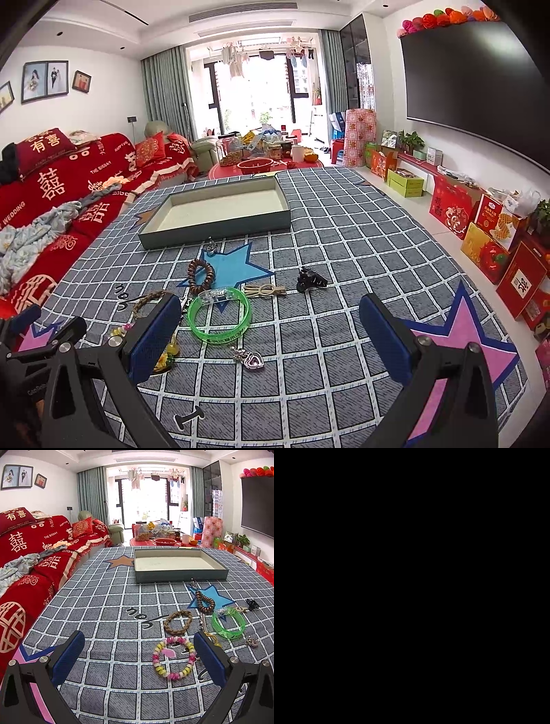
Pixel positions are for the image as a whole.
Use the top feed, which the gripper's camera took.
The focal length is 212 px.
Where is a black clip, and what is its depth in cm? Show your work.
Pixel: (309, 278)
Opposite edges: (306, 292), (316, 271)
Size in pixels = √((316 - 306)² + (292 - 271)²) = 23 px
Physical size ≈ 2.8 cm
Depth = focal length × physical size / size in pixels = 212 × 2.8 / 23 = 25.8 cm
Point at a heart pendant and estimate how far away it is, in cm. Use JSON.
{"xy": [253, 359], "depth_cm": 17.7}
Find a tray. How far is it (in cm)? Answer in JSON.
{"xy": [220, 229], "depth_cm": 35.8}
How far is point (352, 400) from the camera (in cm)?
13.0
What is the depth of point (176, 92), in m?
2.691
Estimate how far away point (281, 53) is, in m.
3.389
